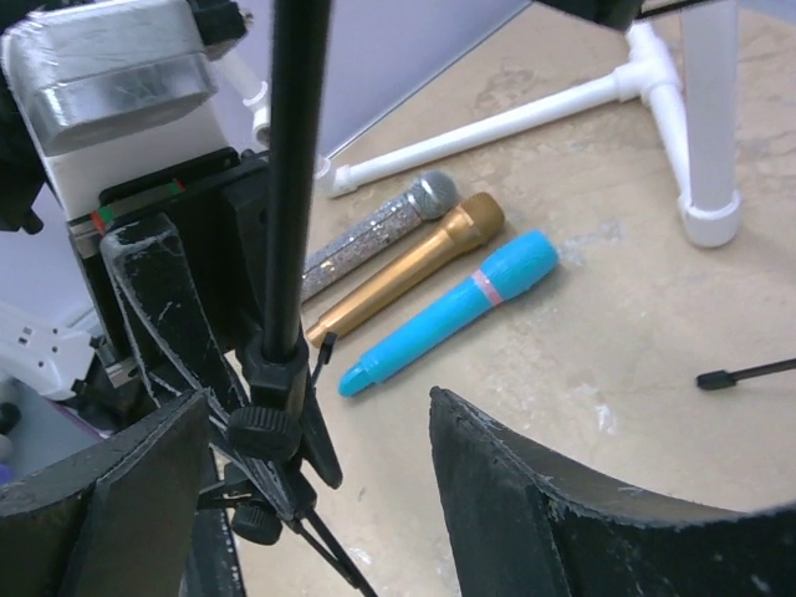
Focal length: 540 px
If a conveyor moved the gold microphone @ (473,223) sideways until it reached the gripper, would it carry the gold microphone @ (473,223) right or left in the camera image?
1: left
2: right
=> 1
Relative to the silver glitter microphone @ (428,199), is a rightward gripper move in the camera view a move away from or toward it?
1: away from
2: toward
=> 2
